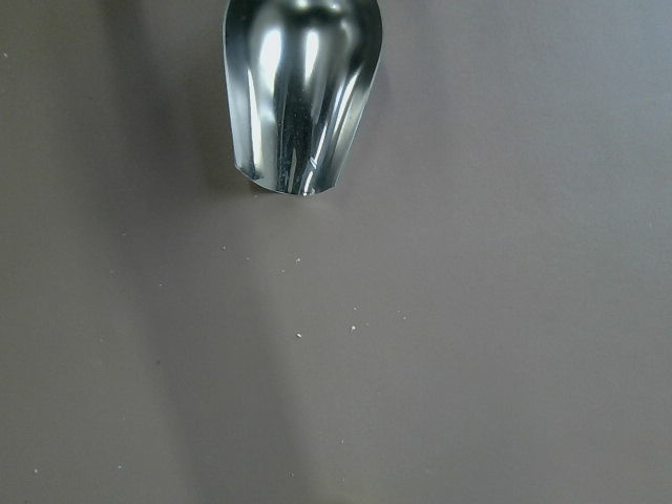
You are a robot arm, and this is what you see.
metal scoop visible: 1.
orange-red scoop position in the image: No orange-red scoop in this image.
